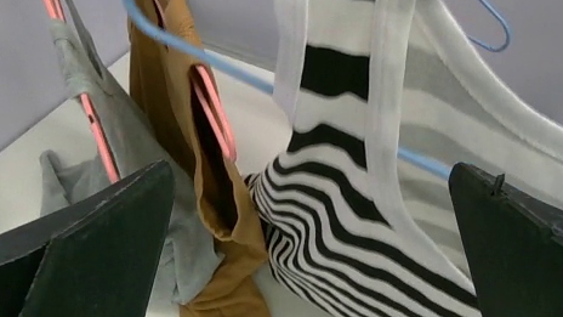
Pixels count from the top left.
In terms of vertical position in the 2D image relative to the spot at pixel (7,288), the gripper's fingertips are further up.
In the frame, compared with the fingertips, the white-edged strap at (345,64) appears higher.
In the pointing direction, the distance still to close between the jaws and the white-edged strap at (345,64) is 3.8 cm.
